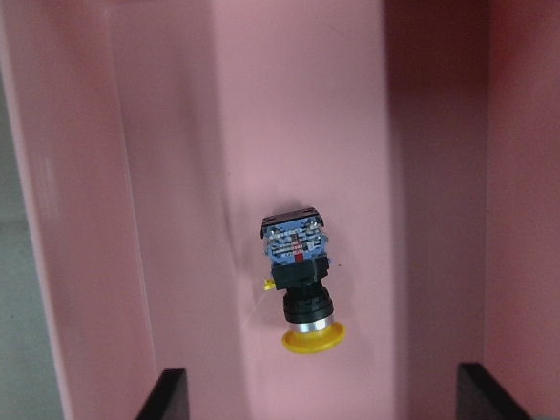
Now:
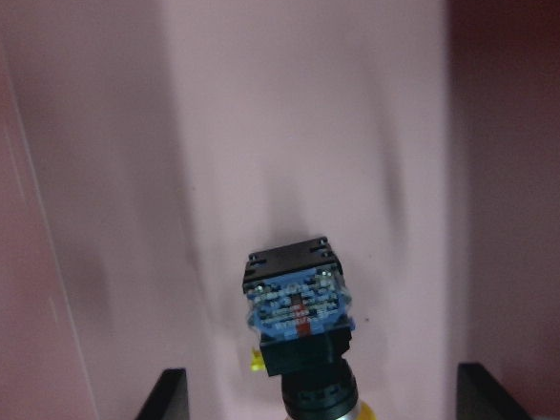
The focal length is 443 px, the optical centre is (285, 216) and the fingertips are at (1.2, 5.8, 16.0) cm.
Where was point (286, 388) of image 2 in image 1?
[287, 301]
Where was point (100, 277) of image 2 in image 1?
[163, 233]
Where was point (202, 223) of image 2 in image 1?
[234, 196]
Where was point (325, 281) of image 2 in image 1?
[313, 226]
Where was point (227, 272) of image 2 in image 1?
[248, 230]
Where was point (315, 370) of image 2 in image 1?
[305, 286]
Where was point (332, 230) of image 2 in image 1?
[317, 203]
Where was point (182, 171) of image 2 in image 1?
[223, 161]
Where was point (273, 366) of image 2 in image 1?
[280, 281]
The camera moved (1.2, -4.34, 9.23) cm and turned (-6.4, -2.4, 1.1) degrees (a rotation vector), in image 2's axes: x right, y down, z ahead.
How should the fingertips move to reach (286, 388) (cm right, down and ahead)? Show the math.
Same point in image 1: (287, 301)
Lens distortion: small
Corrected for the turn = (287, 301) rotated by (6.4, 2.4, -1.1) degrees = (307, 250)
Parallax in y = 250 - 388 = -138 px
Pixels from centre = 250 - 216 = 34 px
Depth = (focal length × move down - pixels from centre × move ahead) / parallax = (443 × (-4.34) - 34 × 9.23) / (-138) = (-1922.62 - 313.82) / (-138) = -2236.44 / (-138) = 16.2 cm
Right of the camera = (x - centre x) × depth / focal length = (286 - 285) × 16.2 / 443 = 0.0 cm
Down from the camera = (y - centre y) × depth / focal length = (388 - 216) × 16.2 / 443 = 6.3 cm
Offset = (right, down, depth) - fingertips = (0.0, 6.3, 16.2) - (1.2, 5.8, 16.0) = (-1.2, 0.5, 0.2) cm
Would the fingertips close on that exact spot? yes
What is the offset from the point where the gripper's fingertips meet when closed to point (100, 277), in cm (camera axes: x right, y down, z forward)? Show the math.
Same point in image 1: (163, 233)
Lens distortion: small
Corrected for the turn = (163, 233) rotated by (6.4, 2.4, -1.1) degrees = (182, 186)
Parallax in y = 186 - 277 = -91 px
Pixels from centre = 186 - 216 = -30 px
Depth = (focal length × move down - pixels from centre × move ahead) / parallax = (443 × (-4.34) - (-30) × 9.23) / (-91) = (-1922.62 - (-276.9)) / (-91) = -1645.72 / (-91) = 18.1 cm
Right of the camera = (x - centre x) × depth / focal length = (100 - 285) × 18.1 / 443 = -7.6 cm
Down from the camera = (y - centre y) × depth / focal length = (277 - 216) × 18.1 / 443 = 2.5 cm
Offset = (right, down, depth) - fingertips = (-7.6, 2.5, 18.1) - (1.2, 5.8, 16.0) = (-8.8, -3.3, 2.1) cm
Would the fingertips close on that exact spot? no
